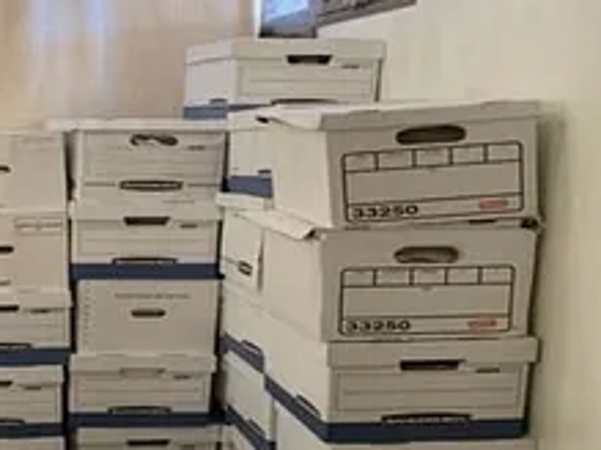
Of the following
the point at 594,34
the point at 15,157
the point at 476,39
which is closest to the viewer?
the point at 594,34

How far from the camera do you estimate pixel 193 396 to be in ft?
10.4

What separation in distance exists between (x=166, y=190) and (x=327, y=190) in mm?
932

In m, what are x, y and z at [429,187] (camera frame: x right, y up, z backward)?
(0.25, 0.07, -2.33)

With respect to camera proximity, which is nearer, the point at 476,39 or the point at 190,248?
the point at 476,39

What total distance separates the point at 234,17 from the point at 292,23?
0.19m

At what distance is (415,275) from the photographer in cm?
236

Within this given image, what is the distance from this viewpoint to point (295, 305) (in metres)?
2.51

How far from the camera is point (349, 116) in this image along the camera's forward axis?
2267 millimetres

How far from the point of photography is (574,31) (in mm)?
2152

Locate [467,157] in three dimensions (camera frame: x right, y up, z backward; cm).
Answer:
(31, 13, -230)

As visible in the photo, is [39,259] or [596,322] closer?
[596,322]

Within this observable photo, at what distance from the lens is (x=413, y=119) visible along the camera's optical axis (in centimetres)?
229

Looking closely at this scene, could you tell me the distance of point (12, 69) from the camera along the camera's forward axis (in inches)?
136

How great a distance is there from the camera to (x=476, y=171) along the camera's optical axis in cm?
231

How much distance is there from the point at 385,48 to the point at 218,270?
2.46ft

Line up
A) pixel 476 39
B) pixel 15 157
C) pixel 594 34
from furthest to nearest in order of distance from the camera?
pixel 15 157 > pixel 476 39 > pixel 594 34

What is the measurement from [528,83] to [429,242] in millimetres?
361

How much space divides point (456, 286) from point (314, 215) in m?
0.32

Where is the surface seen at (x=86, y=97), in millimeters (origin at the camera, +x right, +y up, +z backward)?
(-694, 419, -3540)

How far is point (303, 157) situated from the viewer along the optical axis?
244 centimetres

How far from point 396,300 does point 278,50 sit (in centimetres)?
103
